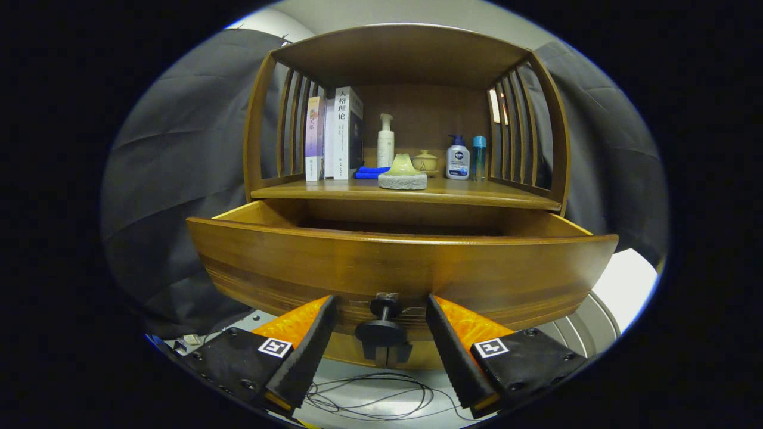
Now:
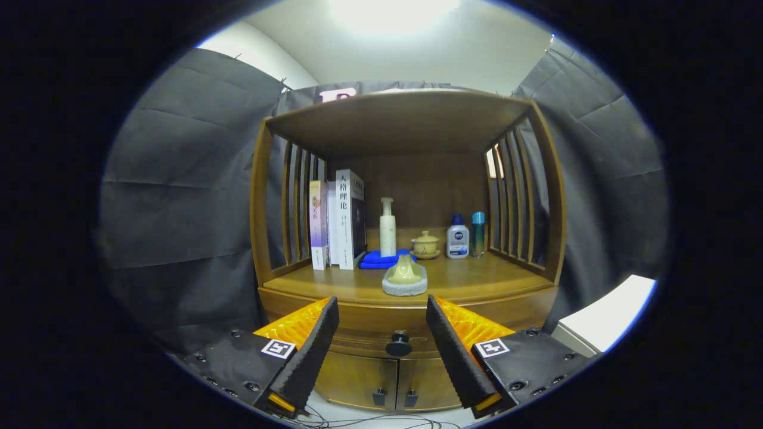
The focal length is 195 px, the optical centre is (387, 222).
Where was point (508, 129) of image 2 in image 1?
[511, 69]
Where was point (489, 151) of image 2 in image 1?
[492, 89]
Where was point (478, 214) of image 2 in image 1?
[479, 138]
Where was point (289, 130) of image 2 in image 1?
[292, 58]
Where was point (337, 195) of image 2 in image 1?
[335, 108]
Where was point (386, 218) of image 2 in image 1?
[385, 133]
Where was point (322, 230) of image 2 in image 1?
[318, 140]
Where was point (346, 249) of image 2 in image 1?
[341, 158]
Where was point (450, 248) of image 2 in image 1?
[450, 167]
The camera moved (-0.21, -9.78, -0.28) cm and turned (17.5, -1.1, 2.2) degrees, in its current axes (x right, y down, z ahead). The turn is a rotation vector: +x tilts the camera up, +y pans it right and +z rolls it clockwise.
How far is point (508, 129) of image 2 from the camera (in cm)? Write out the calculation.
In image 1: (511, 69)
Lens distortion: too large to triangulate
Depth by eye ≈ 35.3 cm
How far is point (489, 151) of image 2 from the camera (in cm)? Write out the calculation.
In image 1: (492, 89)
Lens distortion: too large to triangulate
Depth by eye ≈ 52.2 cm
